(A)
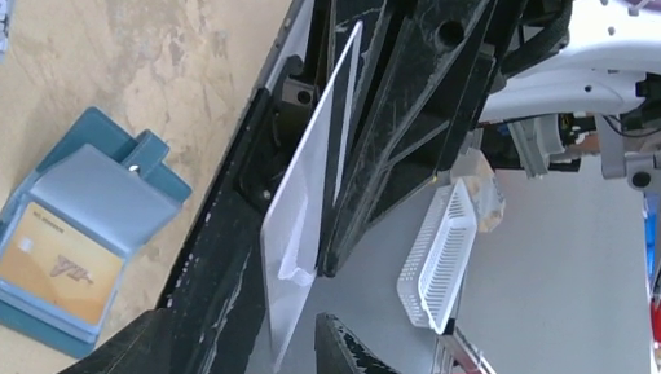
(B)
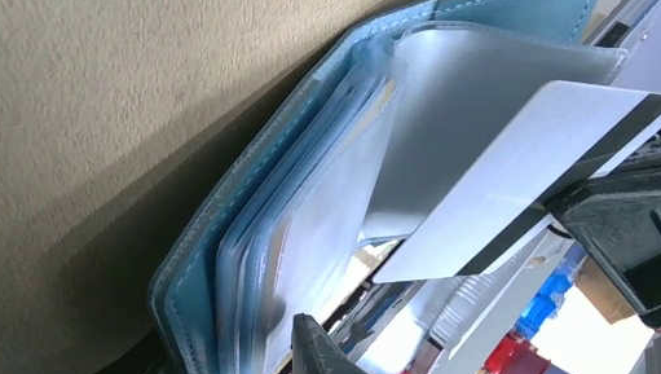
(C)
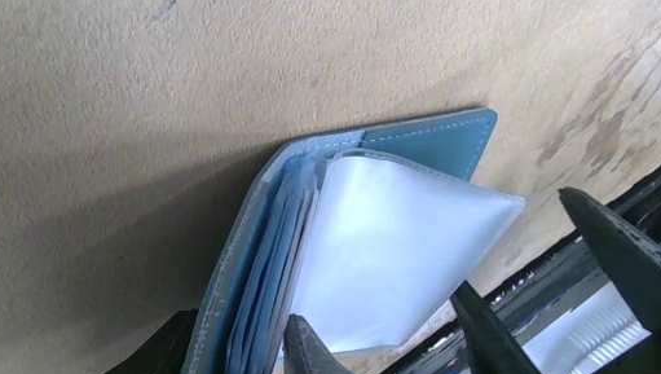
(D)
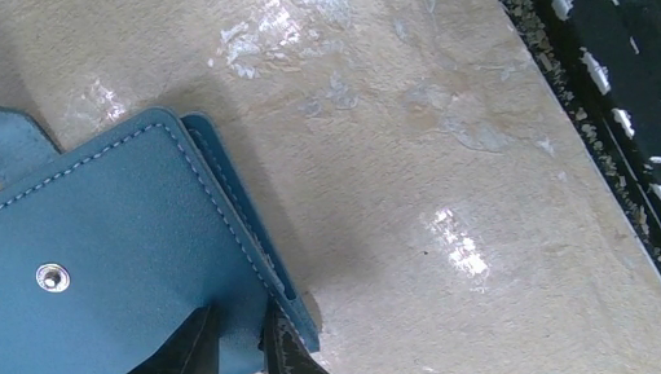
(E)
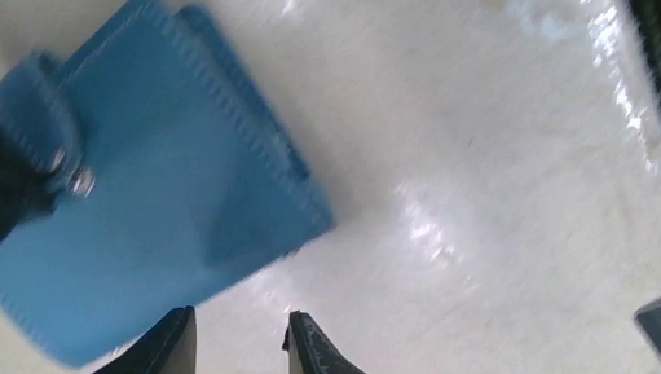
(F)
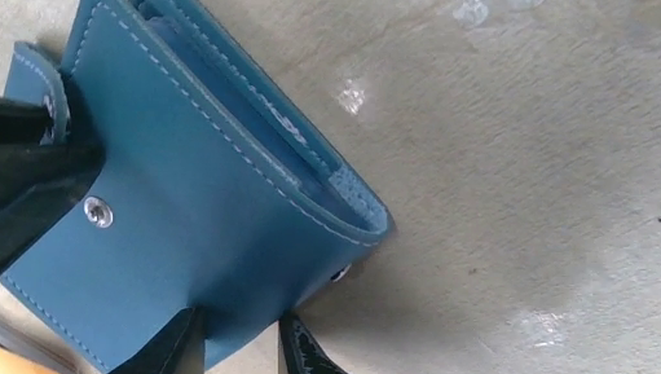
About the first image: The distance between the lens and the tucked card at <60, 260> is 0.358 m.
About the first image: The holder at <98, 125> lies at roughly 0.367 m from the camera.
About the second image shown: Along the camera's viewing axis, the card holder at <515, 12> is 0.158 m out.
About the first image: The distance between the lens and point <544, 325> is 2.556 m.
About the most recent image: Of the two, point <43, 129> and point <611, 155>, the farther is point <43, 129>.
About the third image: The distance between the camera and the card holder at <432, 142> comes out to 0.172 m.
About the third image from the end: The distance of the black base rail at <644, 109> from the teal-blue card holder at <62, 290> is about 0.146 m.
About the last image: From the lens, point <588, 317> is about 0.116 m away.
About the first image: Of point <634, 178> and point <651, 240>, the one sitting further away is point <651, 240>.
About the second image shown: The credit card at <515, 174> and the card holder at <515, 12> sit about 0.043 m from each other.
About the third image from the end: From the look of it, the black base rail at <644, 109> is 0.133 m from the camera.
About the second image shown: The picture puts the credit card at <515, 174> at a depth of 0.158 m.
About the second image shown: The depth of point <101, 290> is 0.108 m.
